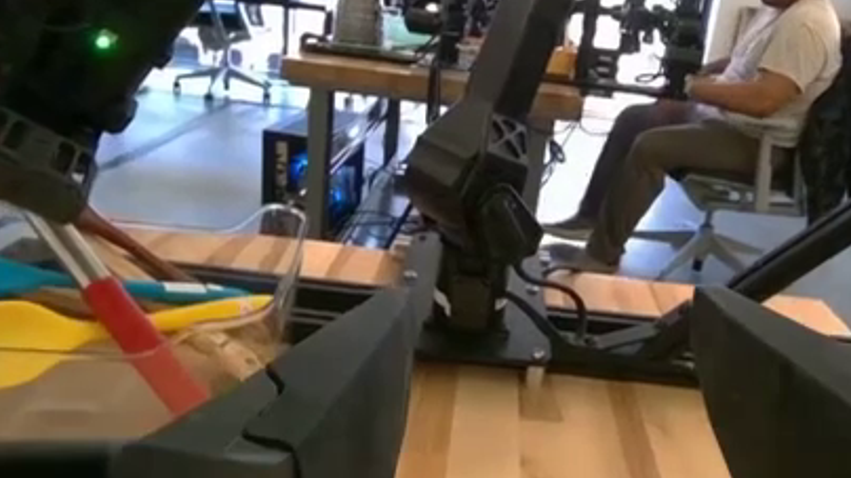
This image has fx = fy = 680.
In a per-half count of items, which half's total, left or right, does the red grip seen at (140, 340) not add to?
Right.
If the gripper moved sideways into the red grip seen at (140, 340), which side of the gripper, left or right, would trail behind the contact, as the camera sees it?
Right.
